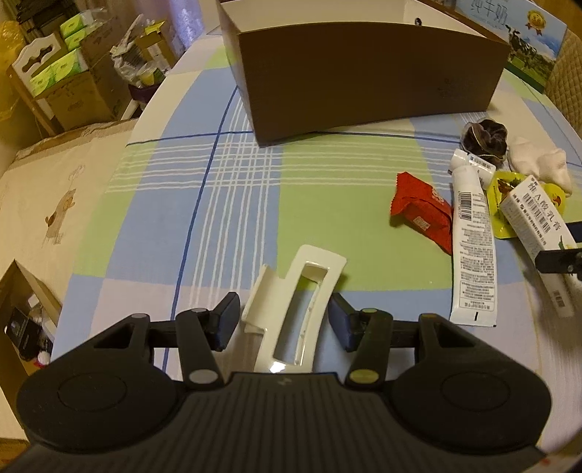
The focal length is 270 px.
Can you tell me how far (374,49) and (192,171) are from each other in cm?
20.6

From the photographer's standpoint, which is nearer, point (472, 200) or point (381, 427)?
point (381, 427)

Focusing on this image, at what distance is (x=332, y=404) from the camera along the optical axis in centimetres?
5.2

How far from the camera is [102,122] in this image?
0.820 m

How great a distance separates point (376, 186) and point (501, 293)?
0.476 feet

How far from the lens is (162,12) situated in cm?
98.6

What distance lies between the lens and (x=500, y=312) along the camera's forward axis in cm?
16.3

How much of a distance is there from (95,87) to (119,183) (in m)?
0.825

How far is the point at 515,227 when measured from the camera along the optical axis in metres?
0.175

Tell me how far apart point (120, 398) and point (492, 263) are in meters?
0.236

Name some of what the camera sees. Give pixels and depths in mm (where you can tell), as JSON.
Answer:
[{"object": "white plastic holder", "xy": [310, 289]}, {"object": "milk carton", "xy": [512, 31]}, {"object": "open brown cardboard box", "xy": [365, 71], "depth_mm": 212}]

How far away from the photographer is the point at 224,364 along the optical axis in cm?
15.8

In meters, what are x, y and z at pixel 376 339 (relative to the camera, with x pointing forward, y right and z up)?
(0.081, 0.027, -0.033)

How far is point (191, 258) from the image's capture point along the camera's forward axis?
0.201 metres

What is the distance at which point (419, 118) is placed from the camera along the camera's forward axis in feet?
0.919

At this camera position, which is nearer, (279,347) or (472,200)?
(279,347)

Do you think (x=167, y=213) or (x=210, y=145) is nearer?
(x=167, y=213)

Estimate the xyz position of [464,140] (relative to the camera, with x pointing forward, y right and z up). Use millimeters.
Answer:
(252, 198, 108)
